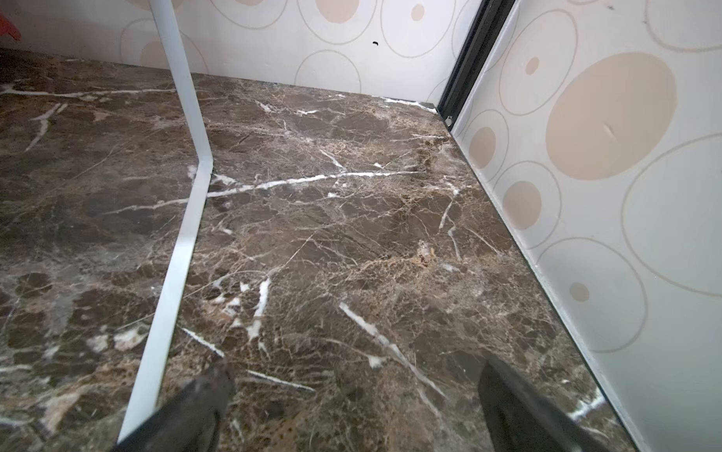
**Answer this for the image: the spot at column 211, row 127 closer to the camera than the spot at column 129, row 431? Reply YES or NO.**
NO

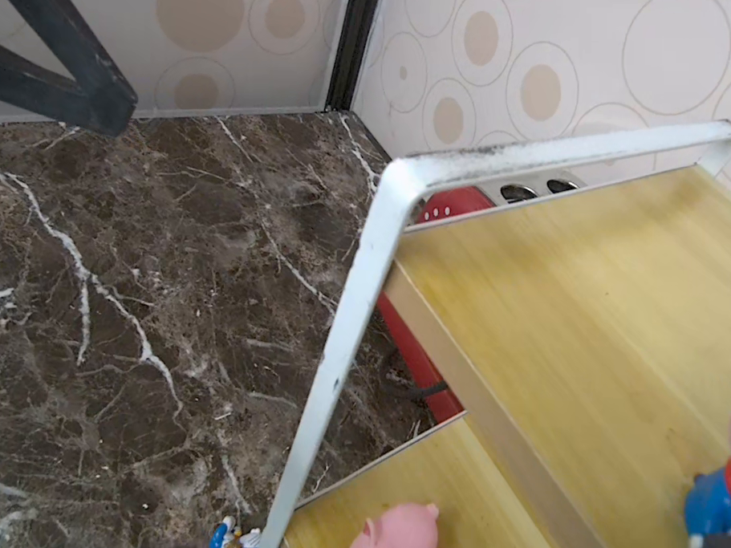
**Answer this for the image: the spot at column 617, row 450 closer to the camera than the spot at column 387, row 443? Reply YES or NO.**
YES

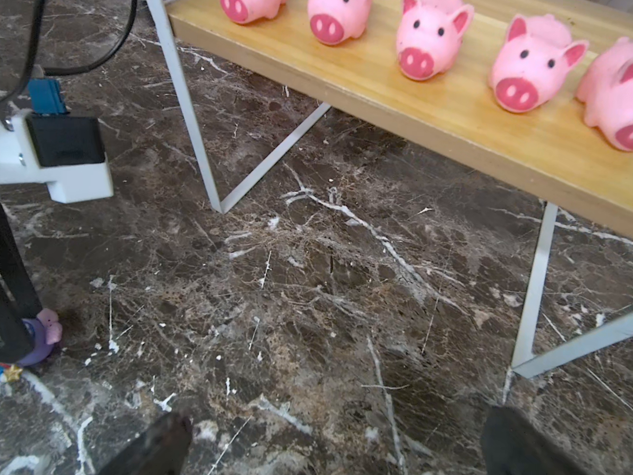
**Answer this for the image: the spot at column 6, row 82 closer to the camera than the spot at column 146, row 451? Reply YES or NO.**
NO

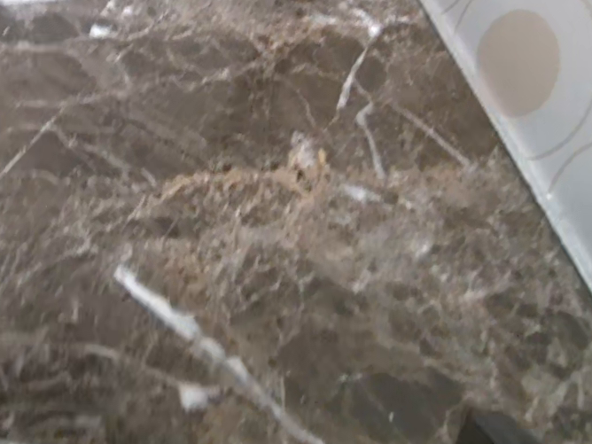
**Answer this for the image: the spot at column 510, row 377 closer to the camera than the spot at column 190, row 385? Reply YES or NO.**
NO

